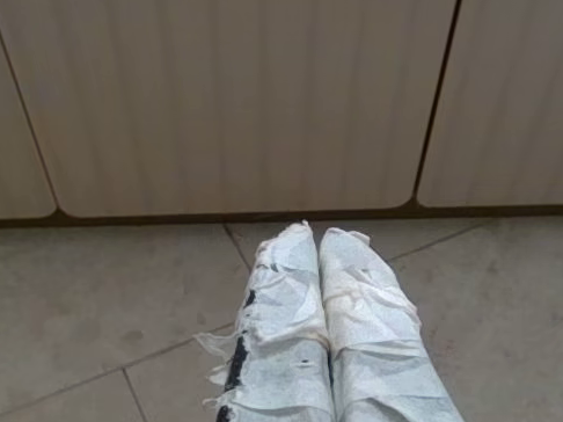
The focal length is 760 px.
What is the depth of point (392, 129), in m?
0.819
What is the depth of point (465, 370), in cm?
85.6
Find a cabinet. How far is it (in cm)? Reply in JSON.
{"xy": [229, 36], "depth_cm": 71.2}
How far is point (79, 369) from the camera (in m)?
0.861
